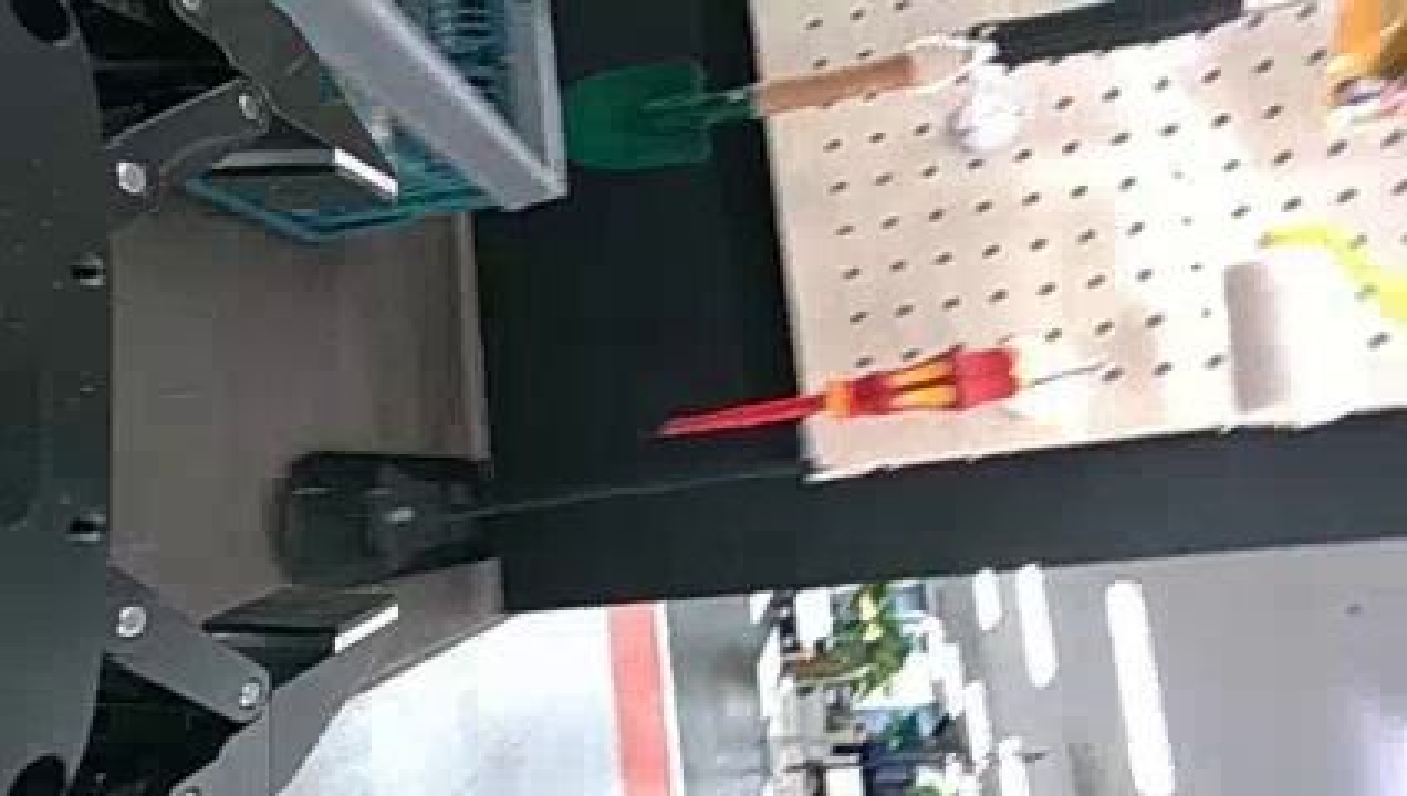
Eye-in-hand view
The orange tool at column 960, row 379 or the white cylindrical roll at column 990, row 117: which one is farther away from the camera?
the white cylindrical roll

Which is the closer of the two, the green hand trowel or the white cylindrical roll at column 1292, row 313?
the white cylindrical roll

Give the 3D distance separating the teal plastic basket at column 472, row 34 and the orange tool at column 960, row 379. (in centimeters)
33.3 centimeters

